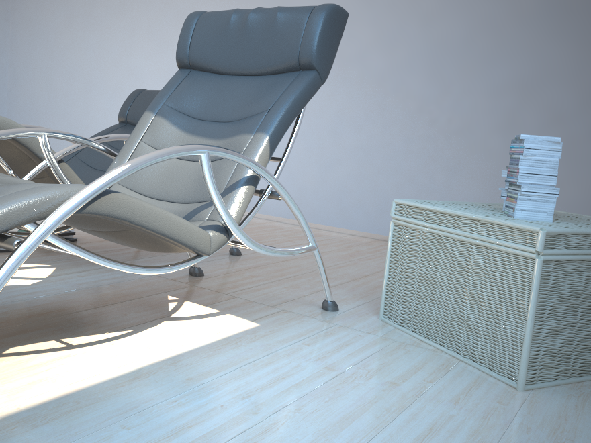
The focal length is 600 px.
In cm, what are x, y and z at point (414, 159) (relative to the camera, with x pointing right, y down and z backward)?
(91, -48, -458)

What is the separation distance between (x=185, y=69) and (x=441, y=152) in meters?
2.45

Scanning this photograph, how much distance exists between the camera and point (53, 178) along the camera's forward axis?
2512mm

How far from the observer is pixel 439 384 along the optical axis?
186 centimetres

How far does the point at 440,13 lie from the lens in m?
4.40

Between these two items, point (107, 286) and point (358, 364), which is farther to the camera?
point (107, 286)

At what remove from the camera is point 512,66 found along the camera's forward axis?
417 centimetres

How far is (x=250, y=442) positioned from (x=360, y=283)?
182 cm

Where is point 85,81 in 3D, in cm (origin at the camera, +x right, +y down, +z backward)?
(-232, -155, -648)

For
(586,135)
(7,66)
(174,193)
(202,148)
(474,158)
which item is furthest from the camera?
(7,66)

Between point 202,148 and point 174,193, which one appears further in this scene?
point 174,193

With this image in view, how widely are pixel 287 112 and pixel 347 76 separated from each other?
9.27 ft

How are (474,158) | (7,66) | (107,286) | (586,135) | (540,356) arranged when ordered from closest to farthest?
(540,356), (107,286), (586,135), (474,158), (7,66)

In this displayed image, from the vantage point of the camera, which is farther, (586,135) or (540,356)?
(586,135)

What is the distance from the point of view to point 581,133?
13.0 ft

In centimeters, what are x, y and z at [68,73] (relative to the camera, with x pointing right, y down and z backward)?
(-256, -167, -662)

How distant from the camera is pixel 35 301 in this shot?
229cm

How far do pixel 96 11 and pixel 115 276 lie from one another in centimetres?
453

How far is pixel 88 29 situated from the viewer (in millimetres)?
6410

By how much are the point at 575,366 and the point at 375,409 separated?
31.7 inches

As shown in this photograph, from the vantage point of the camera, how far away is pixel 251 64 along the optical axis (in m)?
2.40

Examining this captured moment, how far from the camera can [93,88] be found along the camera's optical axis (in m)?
6.42

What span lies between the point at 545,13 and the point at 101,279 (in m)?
3.34
